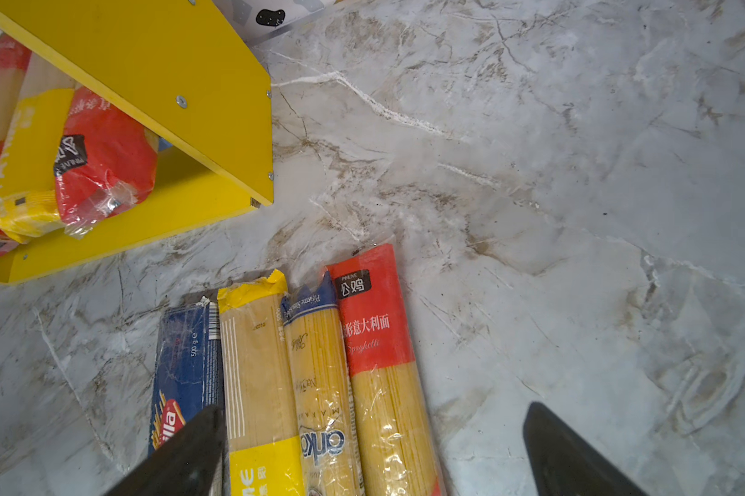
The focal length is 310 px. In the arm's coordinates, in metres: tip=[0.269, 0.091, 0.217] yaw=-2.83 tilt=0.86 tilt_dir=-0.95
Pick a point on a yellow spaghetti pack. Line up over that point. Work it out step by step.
Yellow spaghetti pack: pixel (258, 387)
Spot straight below the gripper: (446, 378)
Offset right in the image ≈ -0.181 m
Offset up in the image ≈ -0.008 m
Image right, in the arm's axes = (cos(yaw), sin(yaw)) = (cos(-2.83), sin(-2.83)) = (-0.952, -0.307)
Image up, in the arm's axes = (-sin(yaw), cos(yaw)) = (0.307, -0.952)
Move = offset right × image right + offset up × image up = -0.181 × (-0.952, -0.307) + (-0.008) × (0.307, -0.952) = (0.170, 0.063) m
New position = tip + move = (0.269, 0.091) + (0.170, 0.063) = (0.439, 0.154) m
Length of the move = √(0.170² + 0.063²) = 0.181 m
Lined up to begin with (within 0.02 m)? 0.181 ≥ 0.02, so no
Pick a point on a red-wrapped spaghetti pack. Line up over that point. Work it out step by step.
Red-wrapped spaghetti pack: pixel (106, 155)
Spot straight below the gripper: (446, 378)
Offset right in the image ≈ -0.211 m
Offset up in the image ≈ 0.149 m
Image right, in the arm's axes = (cos(yaw), sin(yaw)) = (cos(-2.83), sin(-2.83)) = (-0.952, -0.307)
Image up, in the arm's axes = (-sin(yaw), cos(yaw)) = (0.307, -0.952)
Move = offset right × image right + offset up × image up = -0.211 × (-0.952, -0.307) + 0.149 × (0.307, -0.952) = (0.247, -0.077) m
New position = tip + move = (0.269, 0.091) + (0.247, -0.077) = (0.516, 0.014) m
Length of the move = √(0.247² + (-0.077)²) = 0.259 m
Lined up to begin with (within 0.02 m)? 0.259 ≥ 0.02, so no
